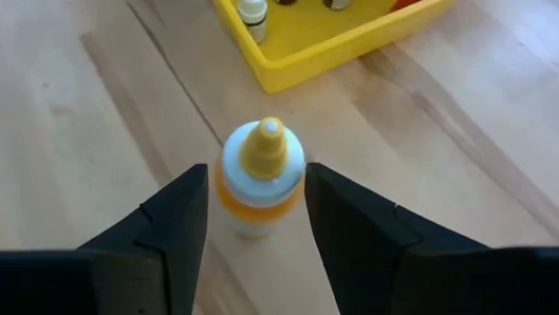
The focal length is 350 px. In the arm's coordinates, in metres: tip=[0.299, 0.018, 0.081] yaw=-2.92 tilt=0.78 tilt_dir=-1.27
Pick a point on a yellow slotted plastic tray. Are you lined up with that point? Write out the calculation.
Yellow slotted plastic tray: pixel (319, 51)
Spot straight below the gripper: (265, 181)
Error right in the picture ≈ 0.032 m
Error up in the picture ≈ 0.079 m
Picture right, in the arm's axes = (cos(yaw), sin(yaw)) = (cos(-2.92), sin(-2.92)) = (-0.976, -0.220)
Picture up, in the arm's axes = (-sin(yaw), cos(yaw)) = (0.220, -0.976)
Move = error right × picture right + error up × picture up = 0.032 × (-0.976, -0.220) + 0.079 × (0.220, -0.976) = (-0.014, -0.084) m
Goal = tip + move = (0.299, 0.018) + (-0.014, -0.084) = (0.285, -0.066) m
Distance to move = √((-0.014)² + (-0.084)²) = 0.085 m
Lined up (within 0.02 m)? 0.085 ≥ 0.02, so no
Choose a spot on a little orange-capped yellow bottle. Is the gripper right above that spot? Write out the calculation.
Little orange-capped yellow bottle: pixel (260, 168)
Spot straight below the gripper: (265, 181)
Error right in the picture ≈ -0.001 m
Error up in the picture ≈ 0.002 m
Picture right, in the arm's axes = (cos(yaw), sin(yaw)) = (cos(-2.92), sin(-2.92)) = (-0.976, -0.220)
Picture up, in the arm's axes = (-sin(yaw), cos(yaw)) = (0.220, -0.976)
Move = error right × picture right + error up × picture up = -0.001 × (-0.976, -0.220) + 0.002 × (0.220, -0.976) = (0.001, -0.002) m
Goal = tip + move = (0.299, 0.018) + (0.001, -0.002) = (0.300, 0.016) m
Distance to move = √(0.001² + (-0.002)²) = 0.002 m
Lined up (within 0.02 m)? 0.002 < 0.02, so yes
